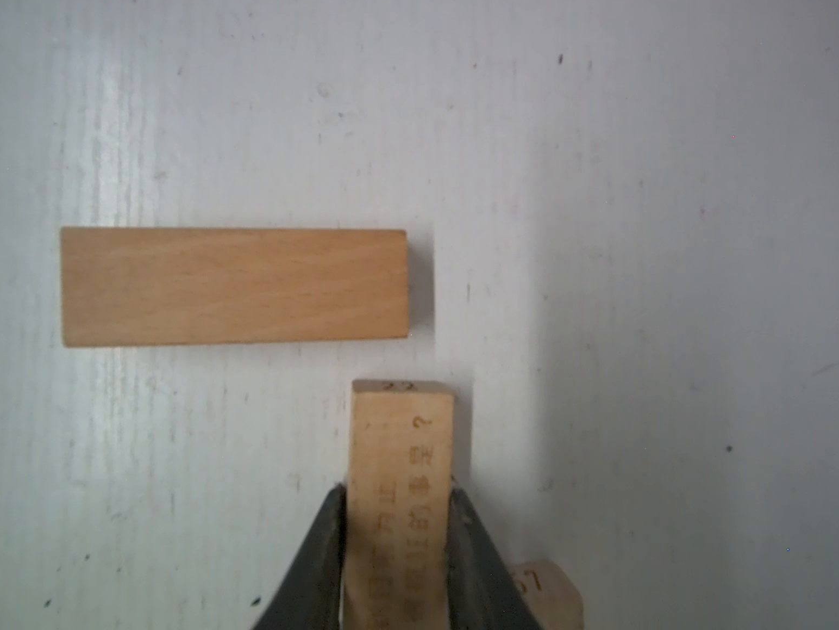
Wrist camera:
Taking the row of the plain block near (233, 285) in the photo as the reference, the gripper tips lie below it.
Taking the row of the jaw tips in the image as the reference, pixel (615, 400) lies above it.
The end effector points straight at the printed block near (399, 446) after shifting 0 cm right and 2 cm up.
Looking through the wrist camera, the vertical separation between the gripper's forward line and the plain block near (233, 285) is 5 cm up.
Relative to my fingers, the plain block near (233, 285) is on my left.
